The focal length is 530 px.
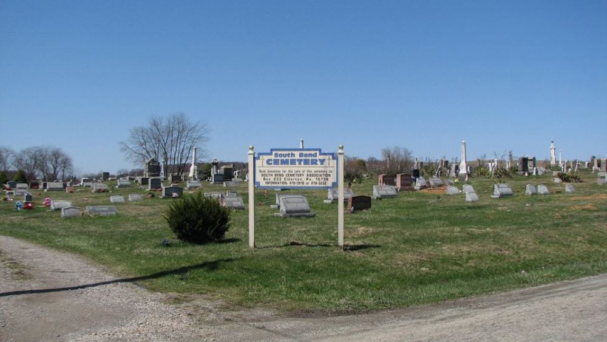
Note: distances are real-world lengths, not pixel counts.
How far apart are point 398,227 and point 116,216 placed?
13.6 meters

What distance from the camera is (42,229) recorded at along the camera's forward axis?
65.2ft

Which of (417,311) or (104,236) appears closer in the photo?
(417,311)

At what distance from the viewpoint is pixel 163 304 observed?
7.73m

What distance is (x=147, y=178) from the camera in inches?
2138

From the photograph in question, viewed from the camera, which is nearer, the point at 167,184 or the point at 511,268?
the point at 511,268

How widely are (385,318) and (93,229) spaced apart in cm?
1479

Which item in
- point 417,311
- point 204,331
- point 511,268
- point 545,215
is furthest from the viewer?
point 545,215

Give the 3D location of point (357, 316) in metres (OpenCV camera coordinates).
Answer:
(0.75, 2.02, 7.31)

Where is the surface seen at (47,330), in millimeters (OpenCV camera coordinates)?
(-3074, 1911, 6336)

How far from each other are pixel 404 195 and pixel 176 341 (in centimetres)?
2658

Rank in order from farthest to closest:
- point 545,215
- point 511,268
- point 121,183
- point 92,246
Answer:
point 121,183 > point 545,215 > point 92,246 > point 511,268

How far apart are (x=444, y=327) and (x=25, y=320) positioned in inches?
209

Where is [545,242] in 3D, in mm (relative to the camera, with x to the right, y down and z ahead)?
(6602, 1950, 14359)

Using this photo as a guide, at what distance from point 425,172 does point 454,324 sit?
45.3 metres

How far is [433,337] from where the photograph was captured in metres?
6.04

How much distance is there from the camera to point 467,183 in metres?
38.1

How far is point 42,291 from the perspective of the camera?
333 inches

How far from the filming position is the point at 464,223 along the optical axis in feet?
58.5

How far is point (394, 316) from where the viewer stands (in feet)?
23.8

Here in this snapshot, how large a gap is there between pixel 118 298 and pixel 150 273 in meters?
2.23

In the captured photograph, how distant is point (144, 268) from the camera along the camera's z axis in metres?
10.8

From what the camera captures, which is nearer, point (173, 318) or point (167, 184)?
point (173, 318)
